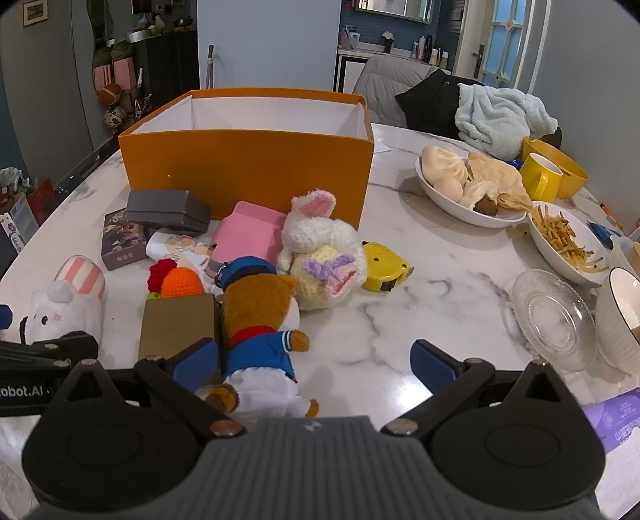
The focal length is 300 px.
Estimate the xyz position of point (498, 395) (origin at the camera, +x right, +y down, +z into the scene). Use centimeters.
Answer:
(5.6, 3.6, 8.0)

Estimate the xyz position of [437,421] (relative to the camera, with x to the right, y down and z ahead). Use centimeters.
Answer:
(2.6, 3.2, 6.2)

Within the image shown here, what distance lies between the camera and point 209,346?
0.124 meters

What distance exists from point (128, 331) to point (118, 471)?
249 mm

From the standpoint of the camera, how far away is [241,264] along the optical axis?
0.244m

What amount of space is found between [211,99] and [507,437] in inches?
21.76

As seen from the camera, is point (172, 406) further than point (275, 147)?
No

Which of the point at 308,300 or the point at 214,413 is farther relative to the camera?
the point at 308,300

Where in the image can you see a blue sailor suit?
(261,353)

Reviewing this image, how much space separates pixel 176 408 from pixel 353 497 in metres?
0.049

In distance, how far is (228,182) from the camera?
318 mm

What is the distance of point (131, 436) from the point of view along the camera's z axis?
0.162 feet

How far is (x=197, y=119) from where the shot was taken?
0.430m

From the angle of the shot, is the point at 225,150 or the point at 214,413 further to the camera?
the point at 225,150

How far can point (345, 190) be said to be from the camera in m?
0.310

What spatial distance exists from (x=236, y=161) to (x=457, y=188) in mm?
296

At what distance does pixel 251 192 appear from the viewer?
325 mm

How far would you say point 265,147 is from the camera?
0.286 metres
